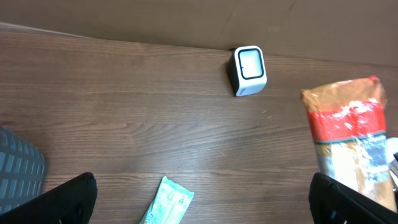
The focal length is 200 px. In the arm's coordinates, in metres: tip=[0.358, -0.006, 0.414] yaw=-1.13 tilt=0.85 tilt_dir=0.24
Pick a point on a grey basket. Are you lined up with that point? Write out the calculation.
Grey basket: pixel (18, 168)
Going straight down, the gripper lands at: (160, 190)
Offset right in the image ≈ -0.238 m
Offset up in the image ≈ 0.030 m
Image right, in the arm's axes = (cos(yaw), sin(yaw)) = (cos(-1.13), sin(-1.13)) = (0.427, -0.904)
Image up, in the arm's axes = (-sin(yaw), cos(yaw)) = (0.904, 0.427)
Move = offset right × image right + offset up × image up = -0.238 × (0.427, -0.904) + 0.030 × (0.904, 0.427) = (-0.075, 0.228) m
New position = tip + move = (0.358, -0.006) + (-0.075, 0.228) = (0.283, 0.222) m
Distance to move = √((-0.075)² + 0.228²) = 0.240 m
Lined up (within 0.02 m)? 0.240 ≥ 0.02, so no
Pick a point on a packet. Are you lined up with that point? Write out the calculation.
Packet: pixel (351, 143)
Going straight down, the gripper lands at: (160, 190)
Offset right in the image ≈ 0.221 m
Offset up in the image ≈ 0.054 m
Image right, in the arm's axes = (cos(yaw), sin(yaw)) = (cos(-1.13), sin(-1.13)) = (0.427, -0.904)
Image up, in the arm's axes = (-sin(yaw), cos(yaw)) = (0.904, 0.427)
Move = offset right × image right + offset up × image up = 0.221 × (0.427, -0.904) + 0.054 × (0.904, 0.427) = (0.143, -0.177) m
New position = tip + move = (0.358, -0.006) + (0.143, -0.177) = (0.501, -0.183) m
Distance to move = √(0.143² + (-0.177)²) = 0.228 m
Lined up (within 0.02 m)? 0.228 ≥ 0.02, so no
